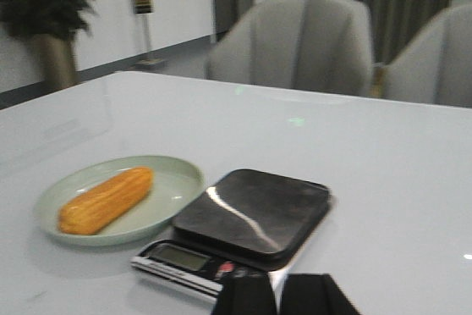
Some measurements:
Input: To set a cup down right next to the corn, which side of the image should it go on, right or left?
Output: left
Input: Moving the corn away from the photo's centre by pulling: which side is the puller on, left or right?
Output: left
